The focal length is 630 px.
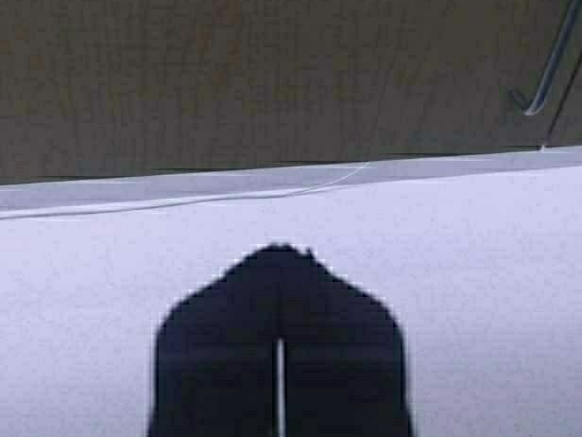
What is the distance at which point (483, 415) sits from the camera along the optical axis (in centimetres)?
59.5

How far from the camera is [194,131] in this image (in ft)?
1.212

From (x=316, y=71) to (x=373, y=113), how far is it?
0.048 metres

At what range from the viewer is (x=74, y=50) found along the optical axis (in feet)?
1.073

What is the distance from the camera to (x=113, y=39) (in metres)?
0.327

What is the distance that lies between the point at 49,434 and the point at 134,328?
0.437 feet

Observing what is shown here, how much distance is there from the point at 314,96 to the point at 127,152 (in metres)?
0.115

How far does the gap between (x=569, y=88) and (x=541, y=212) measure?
456mm

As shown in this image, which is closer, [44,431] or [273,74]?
[273,74]

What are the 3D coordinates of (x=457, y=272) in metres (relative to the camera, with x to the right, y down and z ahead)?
(0.194, 0.063, 0.729)

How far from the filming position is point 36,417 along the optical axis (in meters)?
0.574

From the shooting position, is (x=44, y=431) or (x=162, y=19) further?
(x=44, y=431)

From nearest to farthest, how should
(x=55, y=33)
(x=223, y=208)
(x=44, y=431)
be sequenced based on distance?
(x=55, y=33) < (x=44, y=431) < (x=223, y=208)

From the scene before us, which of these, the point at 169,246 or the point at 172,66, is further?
the point at 169,246

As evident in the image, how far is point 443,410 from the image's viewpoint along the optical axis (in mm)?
598

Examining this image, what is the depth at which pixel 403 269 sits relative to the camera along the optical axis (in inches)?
28.70

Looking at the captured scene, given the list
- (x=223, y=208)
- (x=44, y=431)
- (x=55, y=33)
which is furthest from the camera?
(x=223, y=208)

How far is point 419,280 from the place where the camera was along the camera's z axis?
71.8 centimetres

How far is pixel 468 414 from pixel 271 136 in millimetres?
369

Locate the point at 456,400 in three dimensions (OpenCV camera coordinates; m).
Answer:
(0.162, 0.178, 0.606)

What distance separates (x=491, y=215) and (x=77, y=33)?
2.004ft

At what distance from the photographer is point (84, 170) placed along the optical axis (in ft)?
1.229

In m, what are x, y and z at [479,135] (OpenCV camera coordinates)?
(0.121, -0.053, 0.405)
